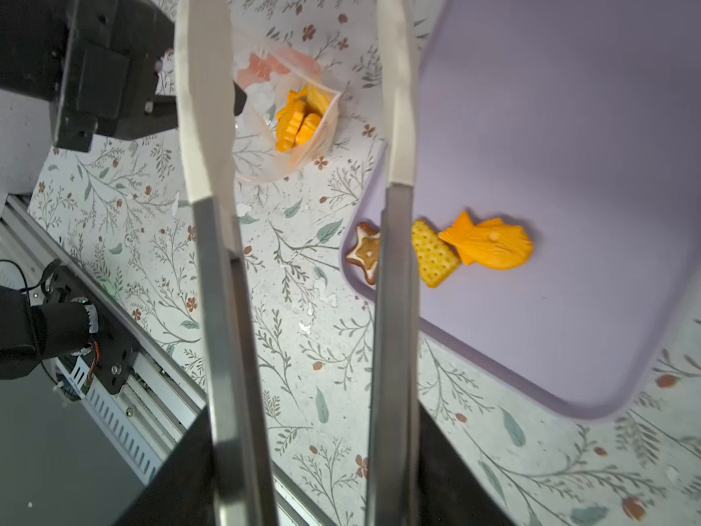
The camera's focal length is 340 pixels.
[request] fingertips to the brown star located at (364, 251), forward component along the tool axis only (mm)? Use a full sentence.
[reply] Ignoring sideways offset, the brown star located at (364, 251) is ahead of the fingertips along the gripper's axis by 190 millimetres.
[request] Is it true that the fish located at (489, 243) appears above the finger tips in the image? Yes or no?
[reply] Yes.
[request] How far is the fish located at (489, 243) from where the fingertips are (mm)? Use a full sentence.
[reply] Measured from the fingertips, the fish located at (489, 243) is 210 millimetres away.
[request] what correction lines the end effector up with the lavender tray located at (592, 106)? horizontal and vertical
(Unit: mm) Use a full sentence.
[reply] In its own frame, the gripper should go toward the lavender tray located at (592, 106) by 207 millimetres to the right and 46 millimetres up.
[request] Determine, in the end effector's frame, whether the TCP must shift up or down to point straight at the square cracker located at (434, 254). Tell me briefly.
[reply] Move down.
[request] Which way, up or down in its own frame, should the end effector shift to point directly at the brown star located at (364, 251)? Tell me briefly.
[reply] Move the gripper down.
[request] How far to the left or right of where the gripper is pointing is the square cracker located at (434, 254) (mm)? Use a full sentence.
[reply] For the fingers to line up with the square cracker located at (434, 254), the hand should shift 97 millimetres to the right.
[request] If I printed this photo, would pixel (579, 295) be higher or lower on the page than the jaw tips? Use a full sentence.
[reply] In the photo, pixel (579, 295) appears higher than the jaw tips.
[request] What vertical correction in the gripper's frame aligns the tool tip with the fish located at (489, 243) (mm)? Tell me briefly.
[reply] It's 41 millimetres down in the gripper's frame.
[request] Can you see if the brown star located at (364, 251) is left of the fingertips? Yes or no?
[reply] no
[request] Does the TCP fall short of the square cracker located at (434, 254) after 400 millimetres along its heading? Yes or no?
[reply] no
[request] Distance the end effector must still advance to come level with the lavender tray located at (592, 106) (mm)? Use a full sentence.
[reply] The lavender tray located at (592, 106) lies ahead of the gripper tips, along the gripper axis, by 199 millimetres.
